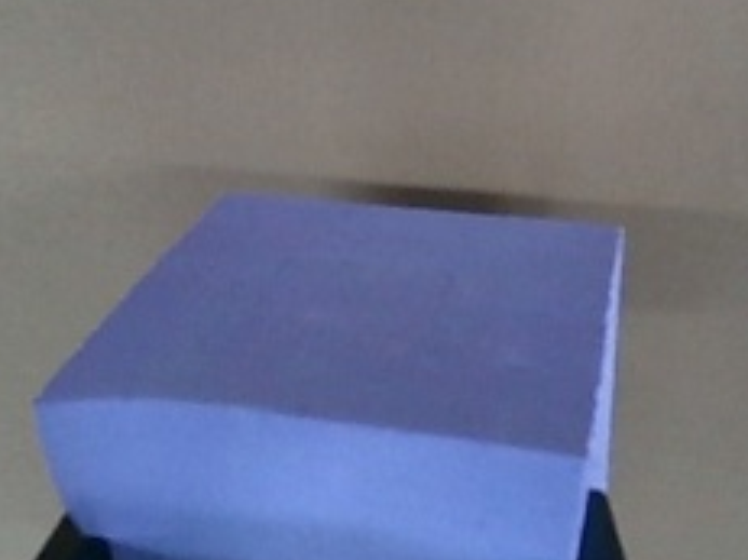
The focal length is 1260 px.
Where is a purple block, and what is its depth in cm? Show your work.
Position in the image: (331, 432)
Opposite edges: (76, 514), (572, 559)
Size in pixels = √((572 - 76)² + (559 - 514)²) = 498 px
Real size ≈ 5.4 cm
Distance from the camera = focal length · real size / size in pixels = 1260 · 5.4 / 498 = 13.7 cm
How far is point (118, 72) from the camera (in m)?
0.210
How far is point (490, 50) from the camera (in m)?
0.201
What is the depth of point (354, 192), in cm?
21.1
